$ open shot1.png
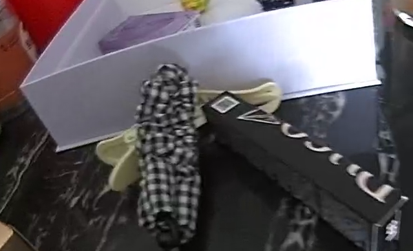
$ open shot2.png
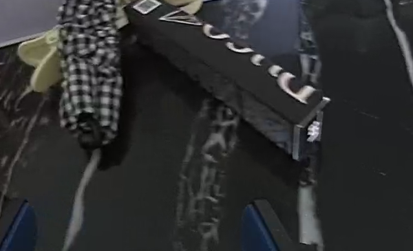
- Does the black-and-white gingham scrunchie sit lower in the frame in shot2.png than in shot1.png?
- no
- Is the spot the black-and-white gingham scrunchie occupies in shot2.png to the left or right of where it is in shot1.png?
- left
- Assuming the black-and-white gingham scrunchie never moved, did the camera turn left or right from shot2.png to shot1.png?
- left
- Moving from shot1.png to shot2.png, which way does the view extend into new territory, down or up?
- down
